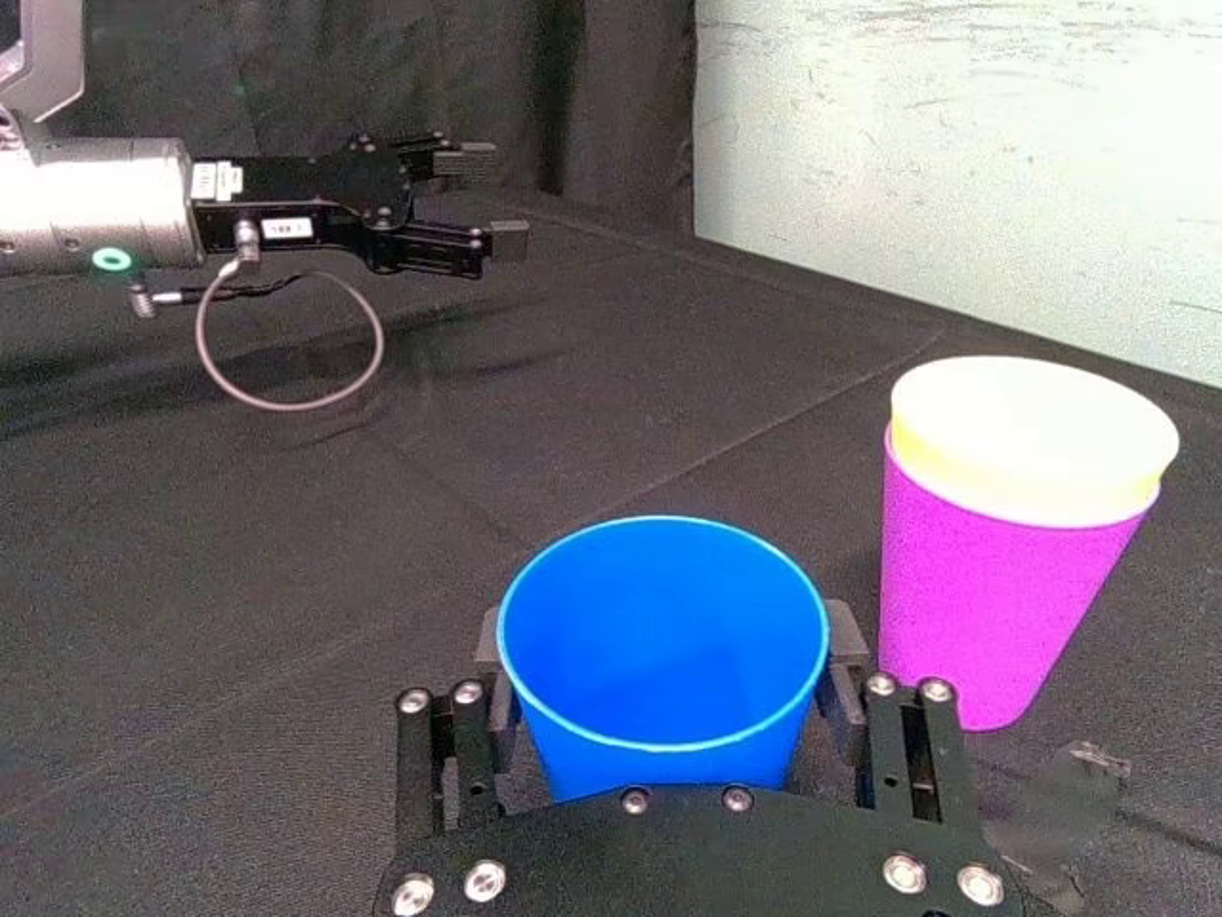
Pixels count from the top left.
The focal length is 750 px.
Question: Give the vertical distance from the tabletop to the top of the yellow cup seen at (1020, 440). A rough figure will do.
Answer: Its top is 0.10 m up.

